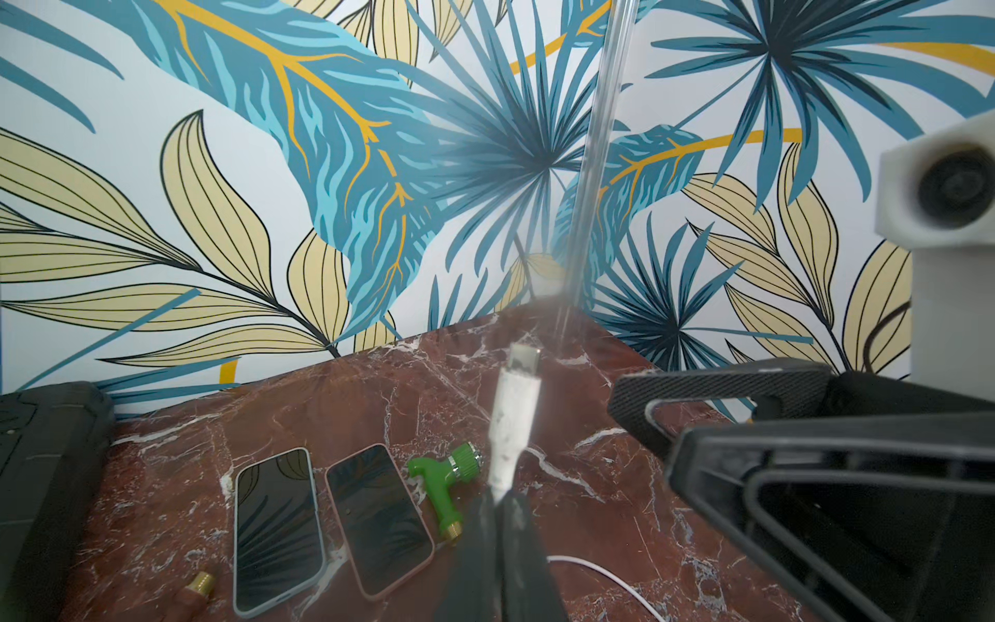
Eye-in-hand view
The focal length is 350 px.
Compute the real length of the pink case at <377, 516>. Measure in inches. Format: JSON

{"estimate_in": 5.7}

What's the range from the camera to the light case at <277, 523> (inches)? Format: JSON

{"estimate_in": 14.0}

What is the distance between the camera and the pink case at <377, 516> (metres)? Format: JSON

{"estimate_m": 0.373}

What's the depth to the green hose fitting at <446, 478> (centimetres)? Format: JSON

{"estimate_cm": 39.9}

